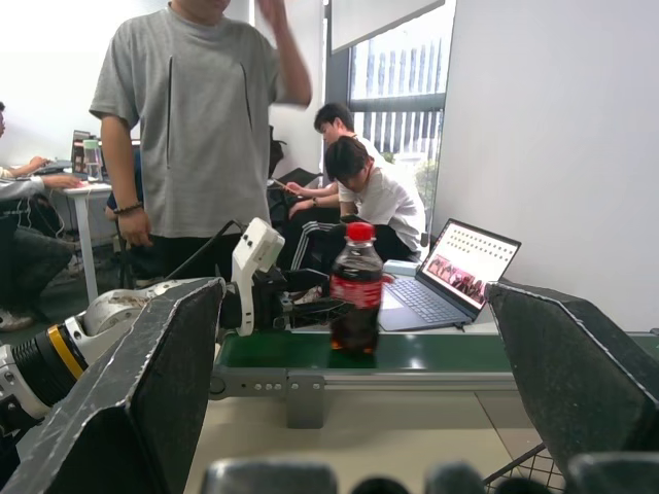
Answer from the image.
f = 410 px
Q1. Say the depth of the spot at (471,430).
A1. 441 mm

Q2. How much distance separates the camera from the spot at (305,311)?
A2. 437 mm

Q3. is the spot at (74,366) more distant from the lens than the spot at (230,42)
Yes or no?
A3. no

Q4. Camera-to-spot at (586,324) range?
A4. 71 mm

